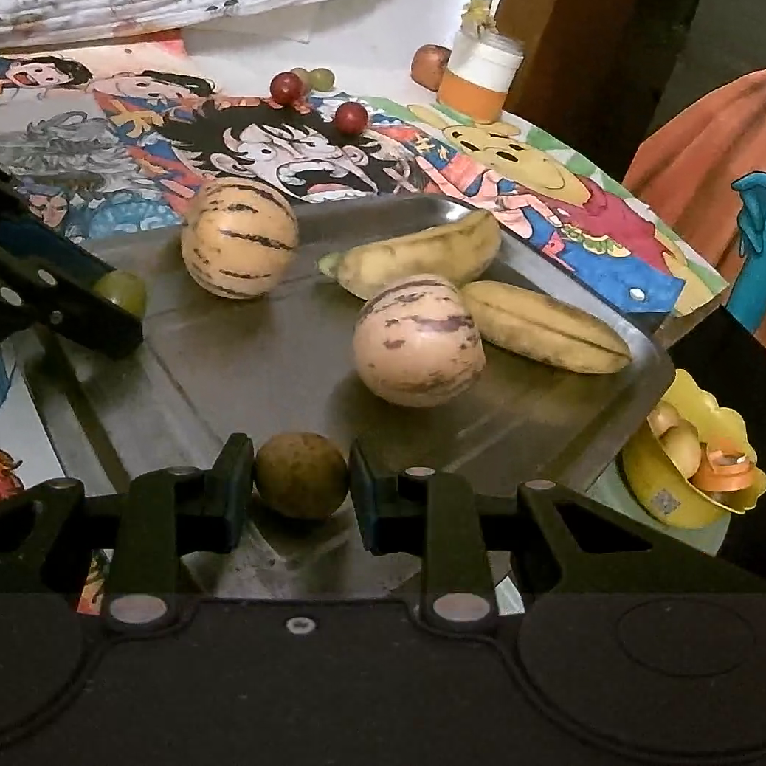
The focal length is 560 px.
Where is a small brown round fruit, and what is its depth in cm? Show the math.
Position in the image: (302, 474)
Edge pixels: (301, 432), (301, 521)
Apparent span = 521 - 432 = 89 px
True span ≈ 2.4 cm
Depth = focal length · true span / apparent span = 560 · 2.4 / 89 = 15.1 cm
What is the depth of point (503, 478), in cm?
19.4
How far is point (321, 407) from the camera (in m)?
0.205
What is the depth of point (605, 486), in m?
0.560
